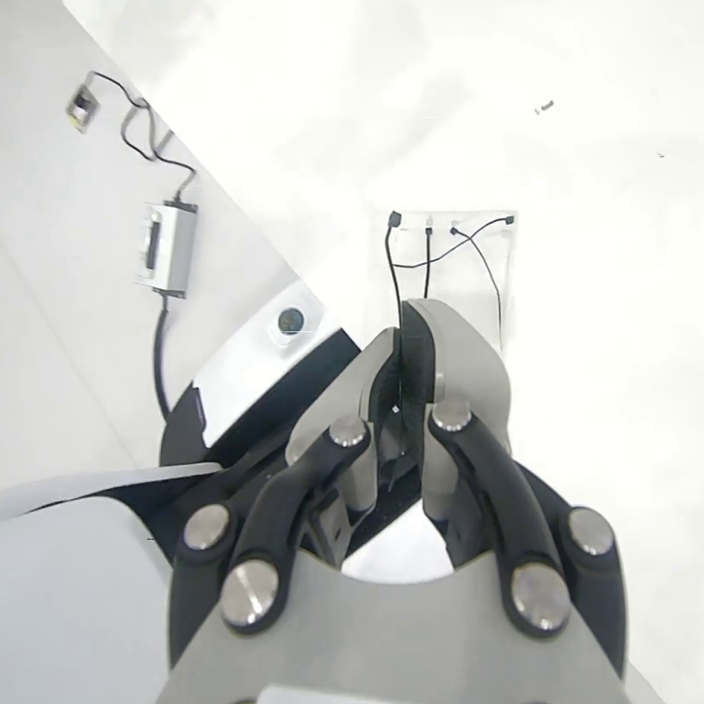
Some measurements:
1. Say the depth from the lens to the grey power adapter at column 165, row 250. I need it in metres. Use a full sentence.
The distance between the lens and the grey power adapter at column 165, row 250 is 1.127m.
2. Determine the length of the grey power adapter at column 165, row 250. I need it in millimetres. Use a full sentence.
In real life, the grey power adapter at column 165, row 250 is about 268mm long.
